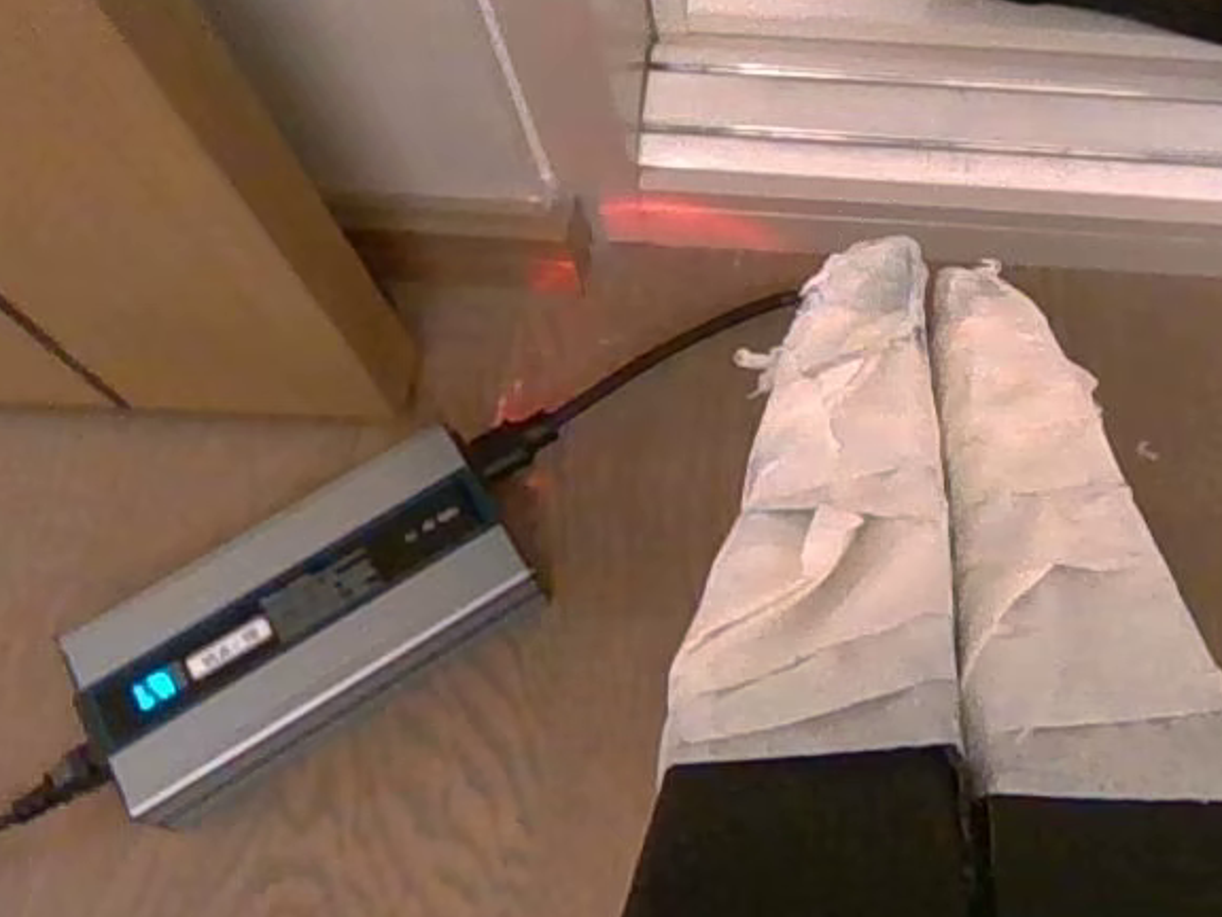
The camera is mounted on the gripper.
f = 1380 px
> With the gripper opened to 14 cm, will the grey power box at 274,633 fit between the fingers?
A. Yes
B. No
A
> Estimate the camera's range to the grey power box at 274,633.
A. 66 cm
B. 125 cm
A
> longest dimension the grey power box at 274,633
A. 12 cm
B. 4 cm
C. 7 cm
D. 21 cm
D
